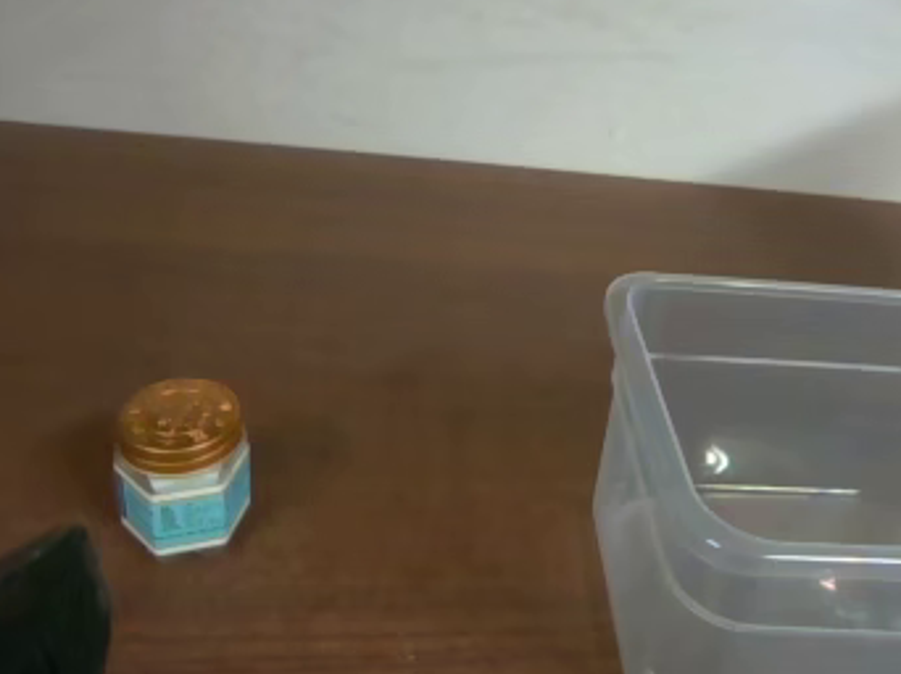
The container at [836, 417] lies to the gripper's right.
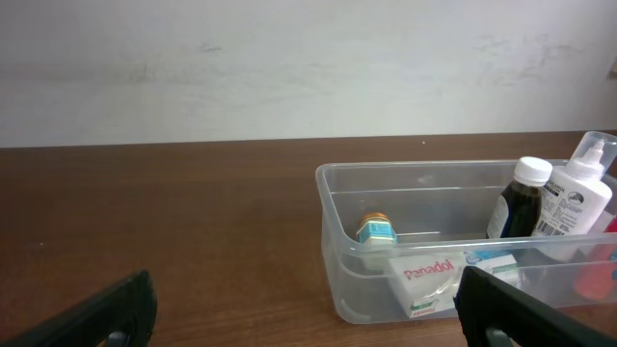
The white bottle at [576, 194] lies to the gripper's right.
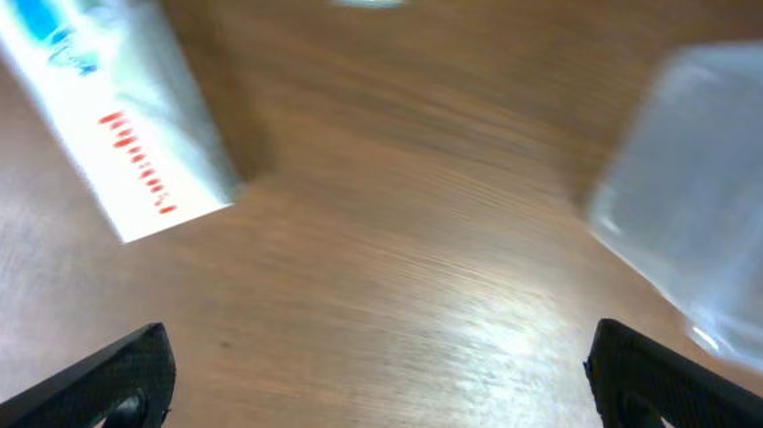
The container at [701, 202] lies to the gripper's right.
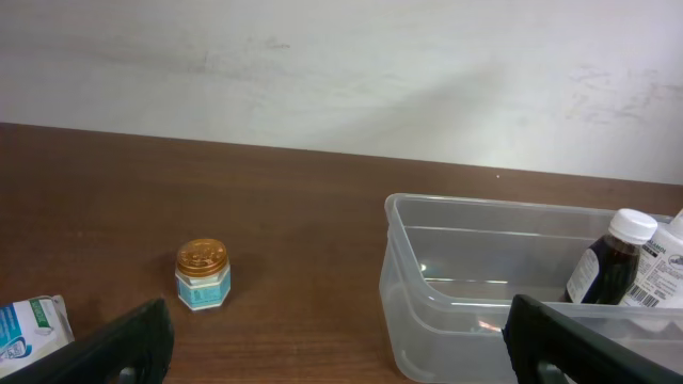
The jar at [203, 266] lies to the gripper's left.
